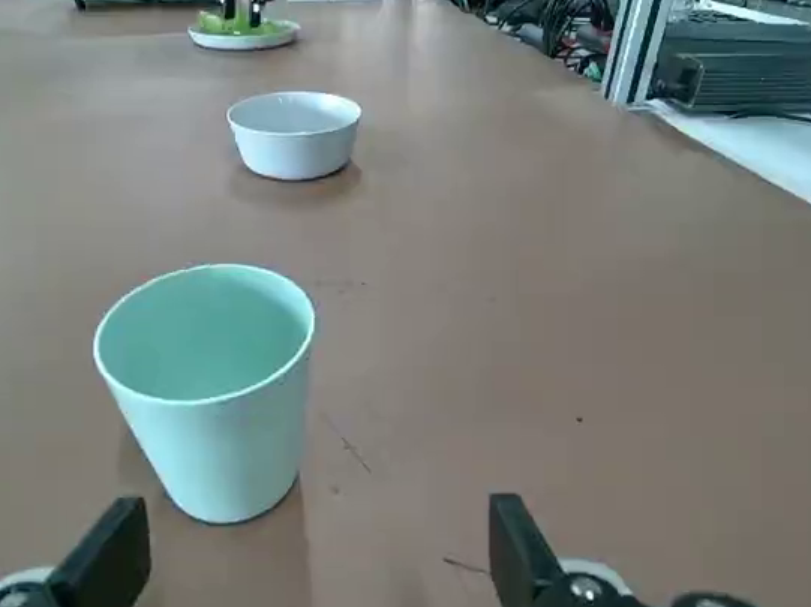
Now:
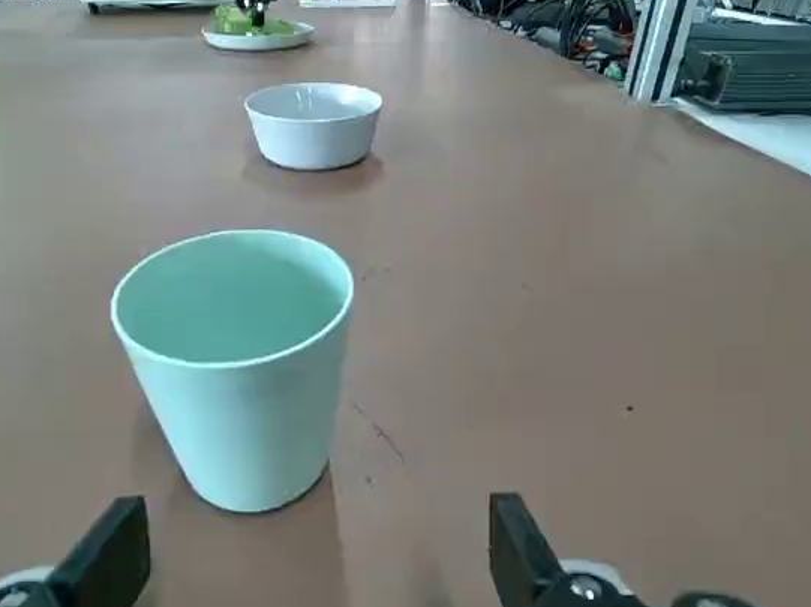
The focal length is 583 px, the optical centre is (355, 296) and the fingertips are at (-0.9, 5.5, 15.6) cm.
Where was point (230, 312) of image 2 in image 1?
[209, 340]
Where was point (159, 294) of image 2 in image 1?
[139, 330]
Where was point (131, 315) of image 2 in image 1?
[112, 353]
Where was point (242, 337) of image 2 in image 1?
[217, 366]
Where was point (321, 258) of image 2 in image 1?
[289, 293]
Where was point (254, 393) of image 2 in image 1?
[226, 426]
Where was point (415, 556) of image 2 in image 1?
[390, 564]
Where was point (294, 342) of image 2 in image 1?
[262, 377]
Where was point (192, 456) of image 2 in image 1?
[172, 477]
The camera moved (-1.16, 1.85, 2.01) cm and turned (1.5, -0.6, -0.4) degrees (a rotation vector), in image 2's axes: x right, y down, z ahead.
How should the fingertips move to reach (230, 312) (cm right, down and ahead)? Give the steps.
In image 1: (209, 340)
Lens distortion: small
With the camera's turn undone = (209, 340) rotated by (-1.5, 0.6, 0.4) degrees = (215, 354)
Disparity in y = 354 - 312 = 42 px
Pixels from centre = 354 - 296 = 58 px
Depth = (focal length * move down - pixels from centre * move ahead) / disparity = (583 * 1.85 - 58 * 2.01) / 42 = (1078.55 - 116.58) / 42 = 961.97 / 42 = 22.9 cm
Right of the camera = (x - centre x) * depth / focal length = (230 - 355) * 22.9 / 583 = -4.9 cm
Down from the camera = (y - centre y) * depth / focal length = (312 - 296) * 22.9 / 583 = 0.6 cm
Offset = (right, down, depth) - fingertips = (-4.9, 0.6, 22.9) - (-0.9, 5.5, 15.6) = (-4.0, -4.9, 7.3) cm
Is that point where the fingertips would close? no
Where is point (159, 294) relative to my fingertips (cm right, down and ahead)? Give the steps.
In image 1: (139, 330)
Lens distortion: small
With the camera's turn undone = (139, 330) rotated by (-1.5, 0.6, 0.4) degrees = (145, 344)
Disparity in y = 344 - 294 = 50 px
Pixels from centre = 344 - 296 = 48 px
Depth = (focal length * move down - pixels from centre * move ahead) / disparity = (583 * 1.85 - 48 * 2.01) / 50 = (1078.55 - 96.48) / 50 = 982.07 / 50 = 19.6 cm
Right of the camera = (x - centre x) * depth / focal length = (159 - 355) * 19.6 / 583 = -6.6 cm
Down from the camera = (y - centre y) * depth / focal length = (294 - 296) * 19.6 / 583 = -0.1 cm
Offset = (right, down, depth) - fingertips = (-6.6, -0.1, 19.6) - (-0.9, 5.5, 15.6) = (-5.7, -5.6, 4.0) cm
Is that point where the fingertips would close? no
